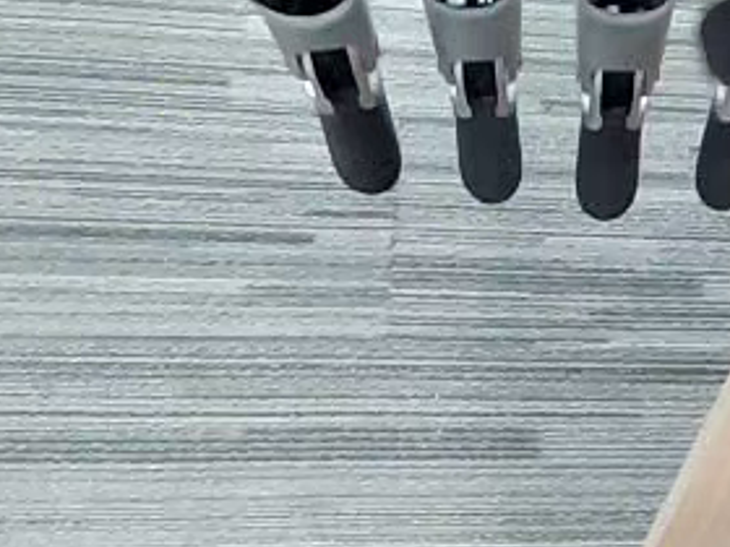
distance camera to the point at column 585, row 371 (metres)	0.61
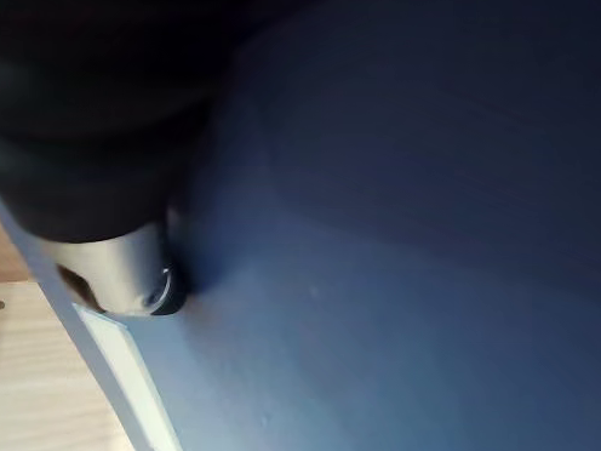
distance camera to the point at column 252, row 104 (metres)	0.07
